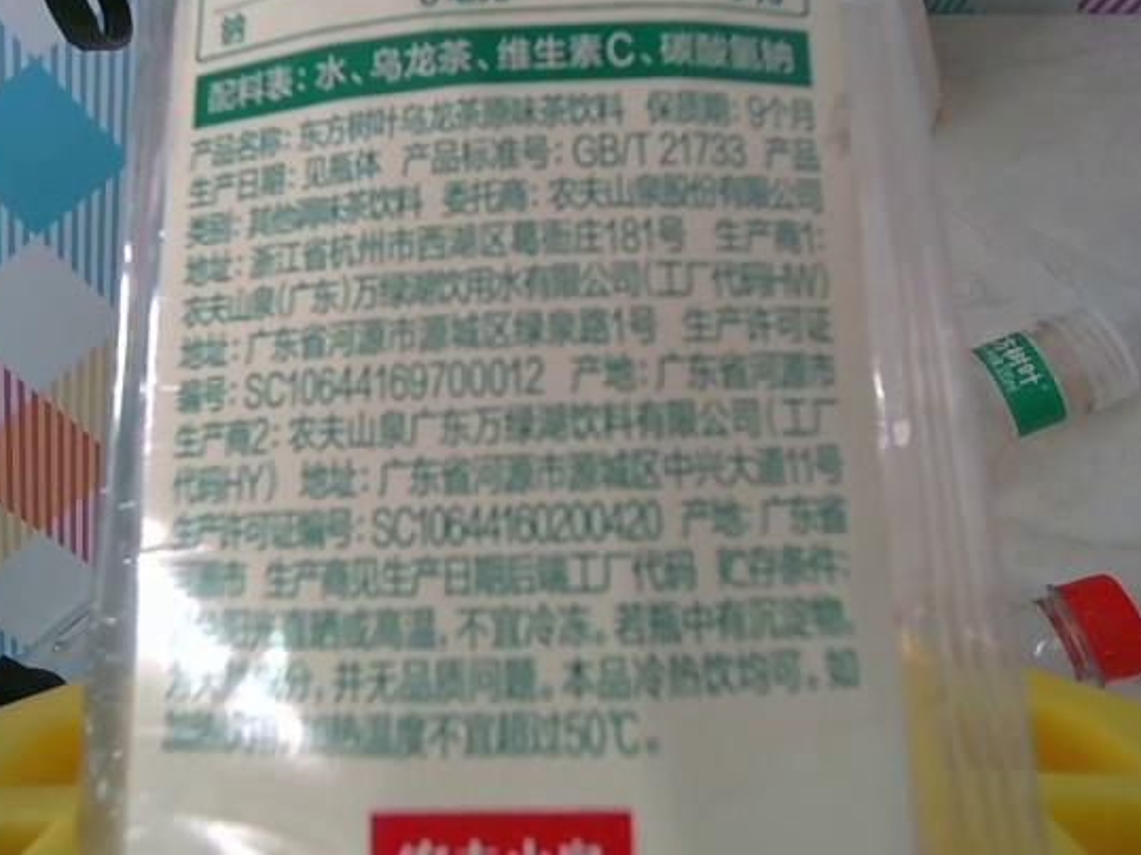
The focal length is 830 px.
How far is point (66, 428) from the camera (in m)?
0.649
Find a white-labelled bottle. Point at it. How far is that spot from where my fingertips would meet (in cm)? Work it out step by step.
Where the fingertips would meet: pixel (549, 663), depth ≈ 9.3 cm
White-labelled bottle: pixel (1051, 373), depth ≈ 31.9 cm
Forward = object depth - fingertip depth = 31.9 - 9.3 = 22.6 cm
Right of the fingertips ≈ 19.7 cm
Down from the fingertips ≈ -2.6 cm
Distance = √(forward² + right² + down²) = √(22.6² + 19.7² + (-2.6)²) = 30.1 cm
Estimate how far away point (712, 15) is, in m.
0.063
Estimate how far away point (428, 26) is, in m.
0.063
